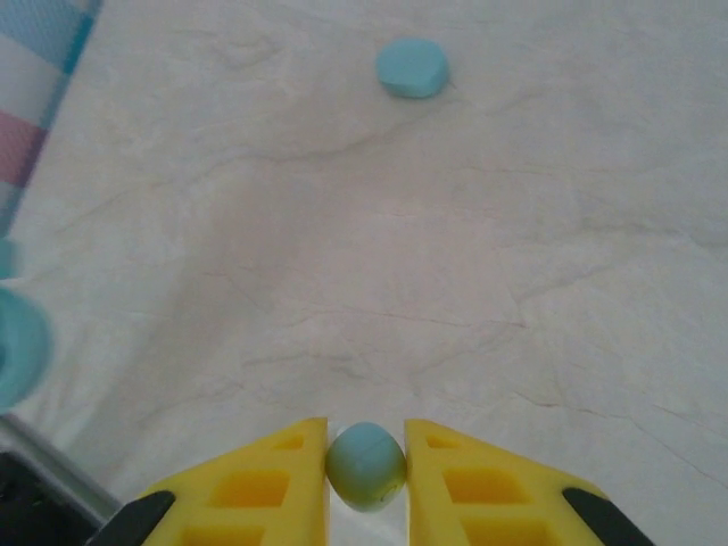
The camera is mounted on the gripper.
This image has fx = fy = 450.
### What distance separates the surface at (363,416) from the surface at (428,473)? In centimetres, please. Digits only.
28.1

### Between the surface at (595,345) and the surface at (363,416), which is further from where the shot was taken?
surface at (363,416)

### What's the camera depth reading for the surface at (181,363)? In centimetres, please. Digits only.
41.7

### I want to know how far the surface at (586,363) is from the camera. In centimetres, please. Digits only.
28.7

